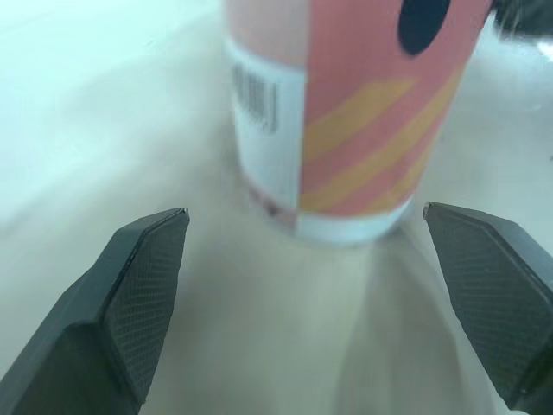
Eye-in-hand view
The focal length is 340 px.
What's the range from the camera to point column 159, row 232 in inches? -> 3.1 in
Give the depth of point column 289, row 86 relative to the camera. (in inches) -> 3.0 in
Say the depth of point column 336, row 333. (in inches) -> 3.6 in
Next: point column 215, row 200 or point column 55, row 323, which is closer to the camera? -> point column 55, row 323
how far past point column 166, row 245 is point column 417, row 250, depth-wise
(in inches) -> 1.1 in
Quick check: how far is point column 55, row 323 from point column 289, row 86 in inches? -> 2.5 in
